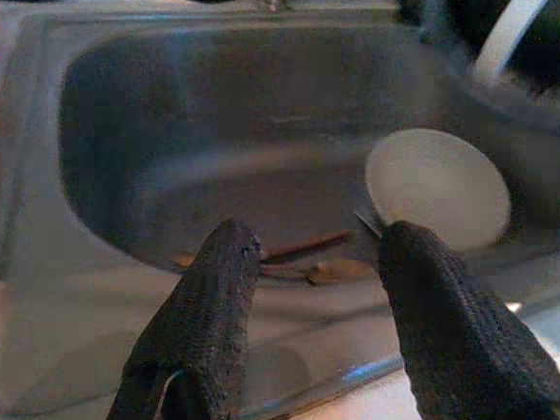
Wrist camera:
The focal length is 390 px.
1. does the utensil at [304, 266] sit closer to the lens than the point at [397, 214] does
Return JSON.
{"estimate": true}
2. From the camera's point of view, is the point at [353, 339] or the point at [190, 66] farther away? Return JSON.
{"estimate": "point at [190, 66]"}
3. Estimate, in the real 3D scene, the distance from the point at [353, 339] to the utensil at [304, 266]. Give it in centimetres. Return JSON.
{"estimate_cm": 27.4}
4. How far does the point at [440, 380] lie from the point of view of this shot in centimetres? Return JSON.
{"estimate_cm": 6.8}
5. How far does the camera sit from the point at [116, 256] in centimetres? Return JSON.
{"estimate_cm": 15.4}
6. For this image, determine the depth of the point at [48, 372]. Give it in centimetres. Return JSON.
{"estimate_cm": 11.3}
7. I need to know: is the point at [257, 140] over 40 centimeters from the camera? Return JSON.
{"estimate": true}
